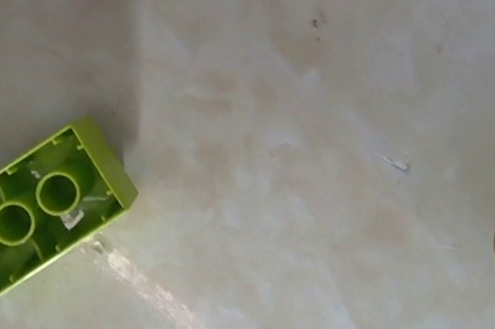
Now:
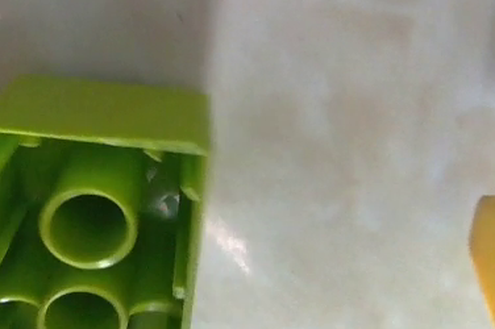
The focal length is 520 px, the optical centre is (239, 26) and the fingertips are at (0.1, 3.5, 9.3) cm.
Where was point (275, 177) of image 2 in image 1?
[174, 198]
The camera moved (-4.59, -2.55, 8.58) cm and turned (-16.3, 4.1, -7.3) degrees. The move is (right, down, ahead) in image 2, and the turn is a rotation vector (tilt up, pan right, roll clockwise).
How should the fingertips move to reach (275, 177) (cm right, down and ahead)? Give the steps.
Same point in image 1: (174, 198)
Lens distortion: small
With the camera's turn undone = (174, 198) rotated by (16.3, -4.1, 7.3) degrees = (128, 34)
Shift in x = 128 - 275 = -147 px
Pixels from centre = 128 - 239 = -111 px
Depth = (focal length * move right - pixels from centre * move ahead) / shift = (520 * (-4.59) - (-111) * 8.58) / (-147) = (-2386.8 - (-952.38)) / (-147) = -1434.42 / (-147) = 9.8 cm
Right of the camera = (x - centre x) * depth / focal length = (275 - 239) * 9.8 / 520 = 0.7 cm
Down from the camera = (y - centre y) * depth / focal length = (177 - 26) * 9.8 / 520 = 2.8 cm
Offset = (right, down, depth) - fingertips = (0.7, 2.8, 9.8) - (0.1, 3.5, 9.3) = (0.6, -0.7, 0.5) cm
Between the fingers? maybe
